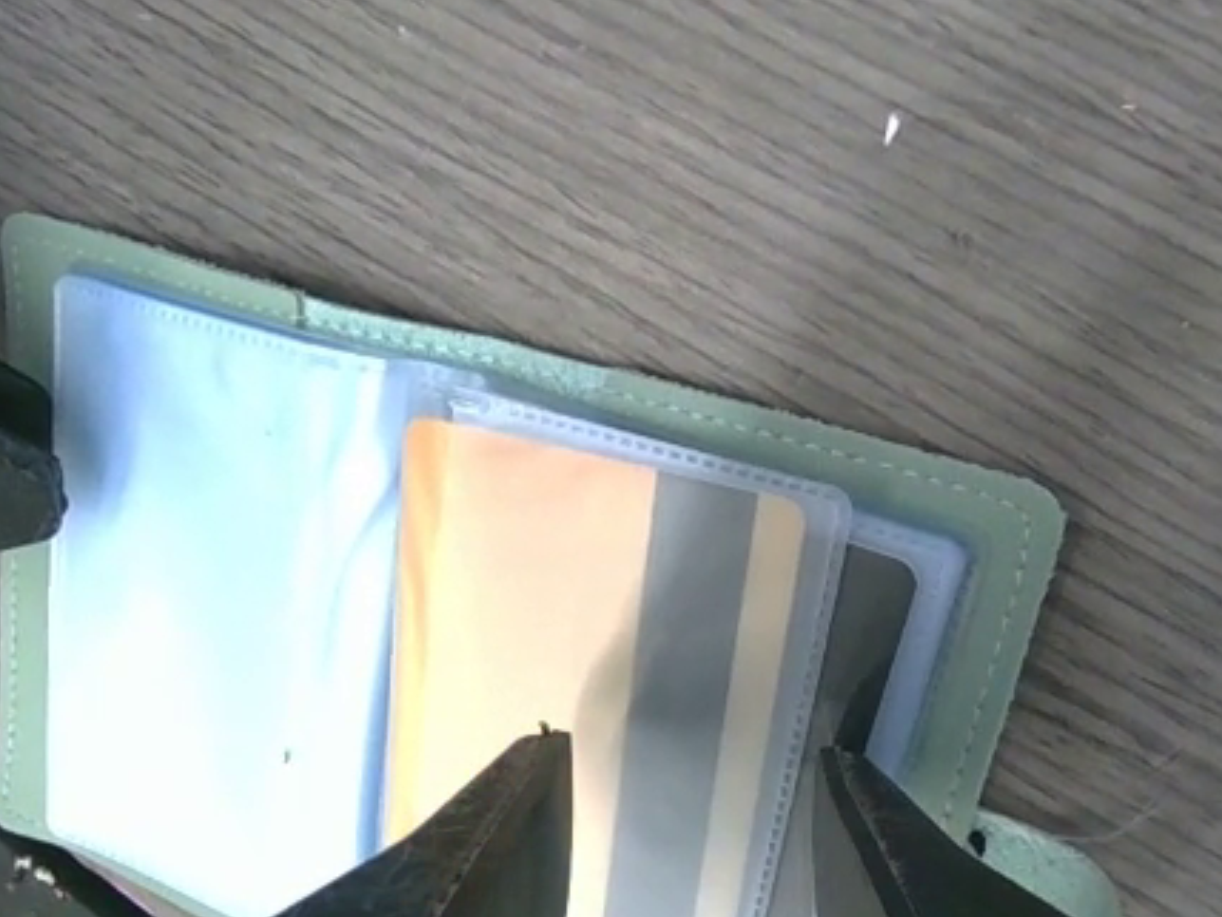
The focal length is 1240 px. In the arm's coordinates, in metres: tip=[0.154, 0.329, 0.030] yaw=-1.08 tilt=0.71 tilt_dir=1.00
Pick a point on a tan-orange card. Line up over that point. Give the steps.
Tan-orange card: pixel (517, 633)
Spot straight below the gripper: (708, 751)
Error right in the picture ≈ -0.026 m
Error up in the picture ≈ 0.013 m
Picture right, in the arm's axes = (cos(yaw), sin(yaw)) = (cos(-1.08), sin(-1.08)) = (0.471, -0.882)
Picture up, in the arm's axes = (-sin(yaw), cos(yaw)) = (0.882, 0.471)
Move = error right × picture right + error up × picture up = -0.026 × (0.471, -0.882) + 0.013 × (0.882, 0.471) = (-0.001, 0.029) m
New position = tip + move = (0.154, 0.329) + (-0.001, 0.029) = (0.153, 0.358) m
Length of the move = √((-0.001)² + 0.029²) = 0.029 m
Lined up before moving (within 0.02 m)? 0.029 ≥ 0.02, so no
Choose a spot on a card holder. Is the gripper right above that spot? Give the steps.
Card holder: pixel (1001, 562)
Spot straight below the gripper: (708, 751)
Error right in the picture ≈ 0.035 m
Error up in the picture ≈ 0.027 m
Picture right, in the arm's axes = (cos(yaw), sin(yaw)) = (cos(-1.08), sin(-1.08)) = (0.471, -0.882)
Picture up, in the arm's axes = (-sin(yaw), cos(yaw)) = (0.882, 0.471)
Move = error right × picture right + error up × picture up = 0.035 × (0.471, -0.882) + 0.027 × (0.882, 0.471) = (0.040, -0.018) m
New position = tip + move = (0.154, 0.329) + (0.040, -0.018) = (0.194, 0.311) m
Length of the move = √(0.040² + (-0.018)²) = 0.044 m
Lined up (within 0.02 m)? 0.044 ≥ 0.02, so no
